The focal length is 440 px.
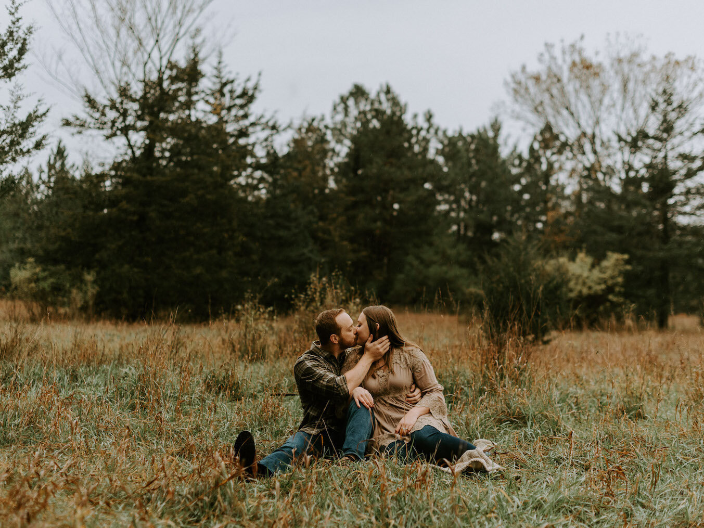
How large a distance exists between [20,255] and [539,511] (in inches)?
679

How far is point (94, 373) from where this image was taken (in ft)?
16.3

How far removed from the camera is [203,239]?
44.7ft

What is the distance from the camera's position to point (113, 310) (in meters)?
12.3

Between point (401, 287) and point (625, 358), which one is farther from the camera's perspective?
point (401, 287)

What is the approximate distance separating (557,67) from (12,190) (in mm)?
20765

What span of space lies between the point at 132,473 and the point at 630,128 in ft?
70.6

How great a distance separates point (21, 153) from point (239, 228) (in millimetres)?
7966

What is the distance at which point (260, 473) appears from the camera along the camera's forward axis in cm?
274

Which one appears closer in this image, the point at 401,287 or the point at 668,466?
the point at 668,466

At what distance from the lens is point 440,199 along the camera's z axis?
81.3ft

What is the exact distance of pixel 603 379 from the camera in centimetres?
525

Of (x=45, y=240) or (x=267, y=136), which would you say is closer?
(x=45, y=240)

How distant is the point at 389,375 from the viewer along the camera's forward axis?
3.46 m

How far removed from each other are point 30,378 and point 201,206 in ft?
31.1

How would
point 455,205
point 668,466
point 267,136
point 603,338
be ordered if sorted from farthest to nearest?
point 455,205 → point 267,136 → point 603,338 → point 668,466

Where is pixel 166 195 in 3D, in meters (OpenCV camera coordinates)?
(-5.44, -2.00, 12.94)

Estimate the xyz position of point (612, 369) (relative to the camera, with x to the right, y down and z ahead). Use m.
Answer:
(3.34, 1.35, 5.65)

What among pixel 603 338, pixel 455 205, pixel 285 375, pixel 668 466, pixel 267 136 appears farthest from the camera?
pixel 455 205

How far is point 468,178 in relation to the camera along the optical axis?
25.1 metres

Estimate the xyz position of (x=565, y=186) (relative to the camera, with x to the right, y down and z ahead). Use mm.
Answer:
(11177, -4064, 23064)

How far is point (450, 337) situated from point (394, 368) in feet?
11.6

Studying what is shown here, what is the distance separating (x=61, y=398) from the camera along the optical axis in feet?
12.7
